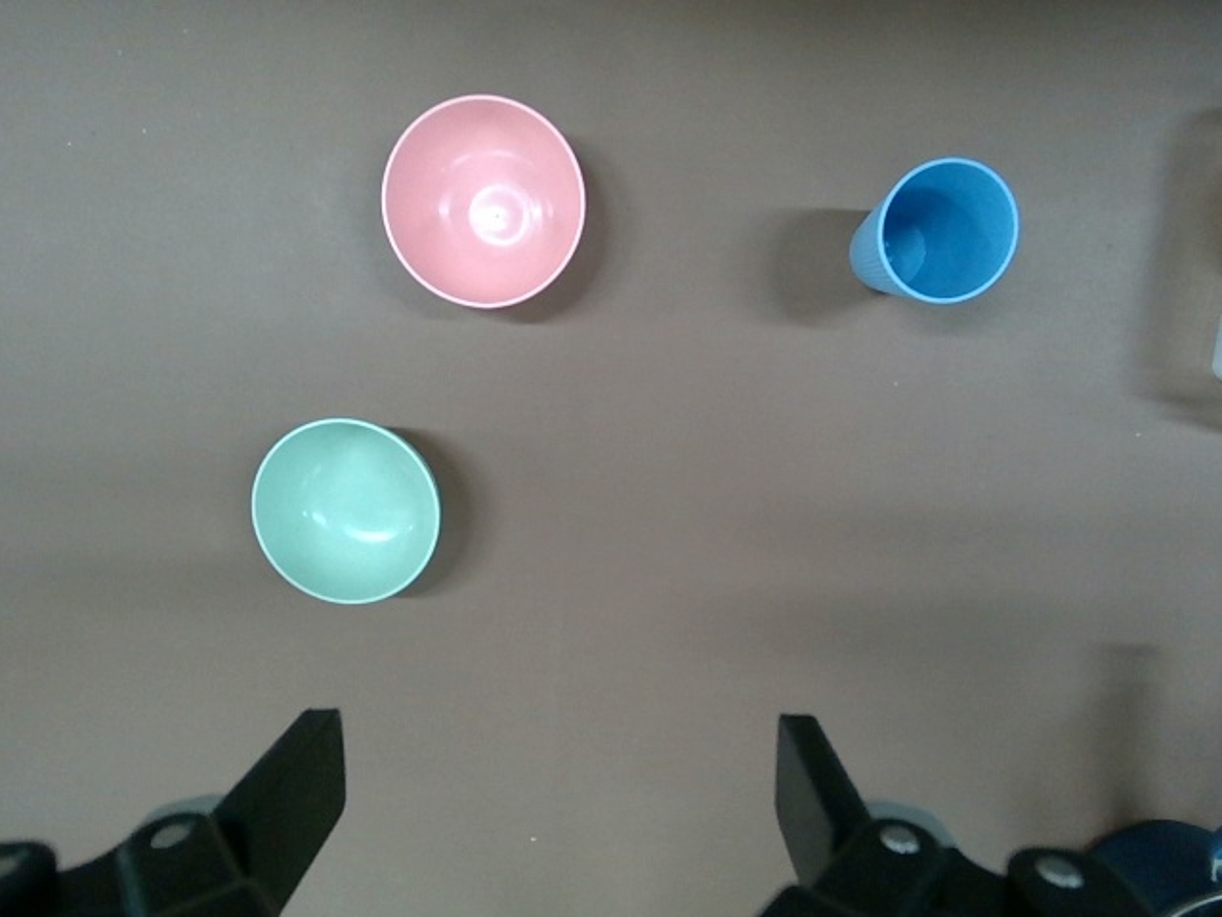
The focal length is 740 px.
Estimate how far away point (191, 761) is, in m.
0.61
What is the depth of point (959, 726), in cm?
59.0
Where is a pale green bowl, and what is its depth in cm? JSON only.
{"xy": [348, 512], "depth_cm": 57.3}
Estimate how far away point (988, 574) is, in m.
0.57
